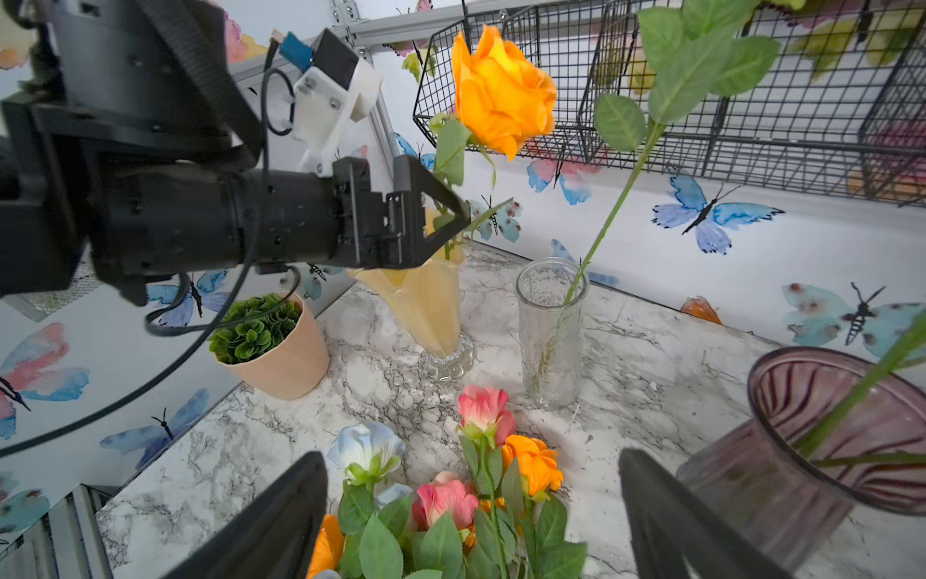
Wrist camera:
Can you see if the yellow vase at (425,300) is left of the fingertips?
Yes.
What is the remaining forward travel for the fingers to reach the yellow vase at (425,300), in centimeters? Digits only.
25.7
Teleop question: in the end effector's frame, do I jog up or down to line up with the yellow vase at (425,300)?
down
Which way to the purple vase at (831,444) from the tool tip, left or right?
right
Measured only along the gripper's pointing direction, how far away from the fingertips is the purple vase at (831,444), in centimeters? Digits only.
9.5
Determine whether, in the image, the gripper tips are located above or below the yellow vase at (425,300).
Below.
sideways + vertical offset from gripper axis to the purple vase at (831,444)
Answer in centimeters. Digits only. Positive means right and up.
[25.4, -10.3]
